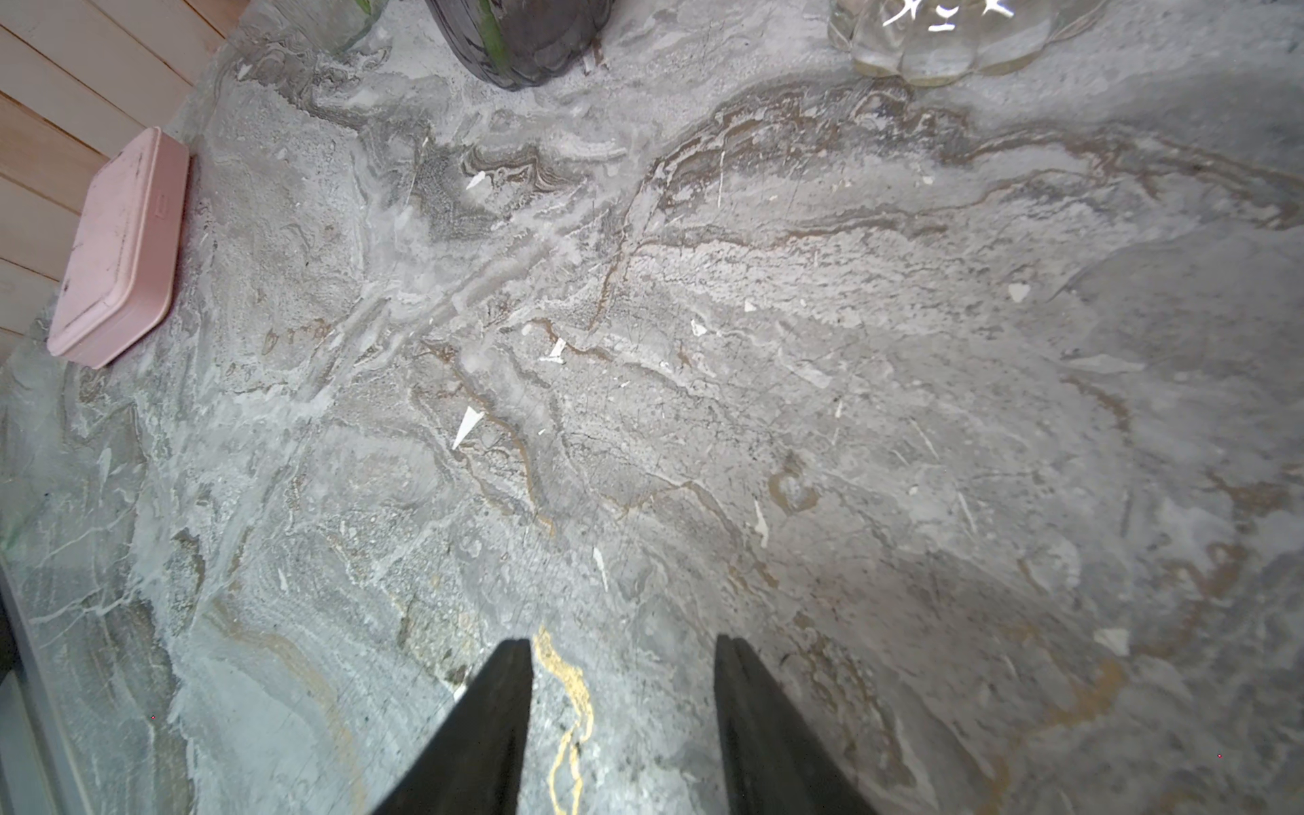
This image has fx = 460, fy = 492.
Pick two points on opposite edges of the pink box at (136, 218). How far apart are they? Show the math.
Real size ≈ 20.4 cm
Edge pixels: (96, 367), (160, 129)
Apparent size = sqrt((160 - 96)^2 + (367 - 129)^2) = 246 px
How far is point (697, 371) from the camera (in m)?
0.166
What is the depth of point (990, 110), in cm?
15.4
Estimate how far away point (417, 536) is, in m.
0.190
